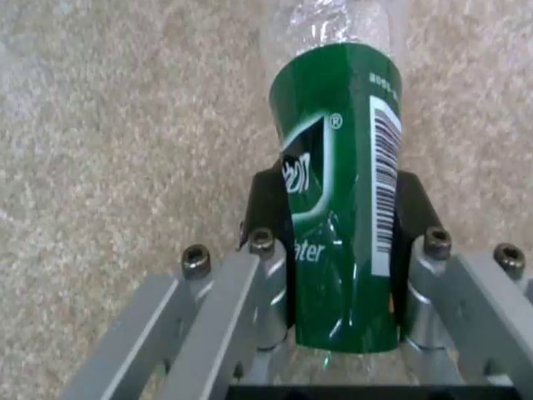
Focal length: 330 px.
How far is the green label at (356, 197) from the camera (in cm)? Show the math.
Actual size ~ 3.3 cm
Endpoints: (288, 196), (393, 198)
Apparent size = sqrt((393 - 288)**2 + (198 - 196)**2) = 105 px
Distance from the camera = focal length * actual size / apparent size = 330 * 3.3 / 105 = 10.4 cm
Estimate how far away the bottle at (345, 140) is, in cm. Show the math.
Actual size ~ 4.0 cm
Endpoints: (280, 140), (400, 140)
Apparent size = 400 - 280 = 120 px
Distance from the camera = focal length * actual size / apparent size = 330 * 4.0 / 120 = 11.0 cm
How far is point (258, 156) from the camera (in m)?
0.172
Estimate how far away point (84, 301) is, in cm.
14.8
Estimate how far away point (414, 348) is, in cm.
9.3
